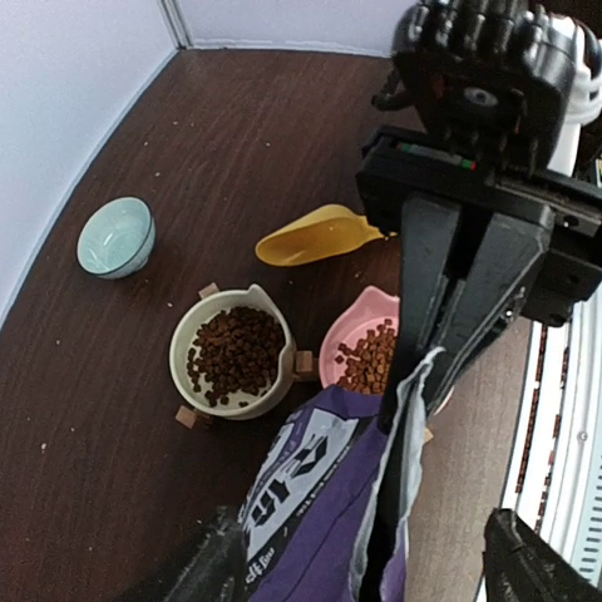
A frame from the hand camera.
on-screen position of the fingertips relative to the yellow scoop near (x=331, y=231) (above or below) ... below
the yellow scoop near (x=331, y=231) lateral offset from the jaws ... left: 37 millimetres
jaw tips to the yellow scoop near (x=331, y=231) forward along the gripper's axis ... 384 millimetres
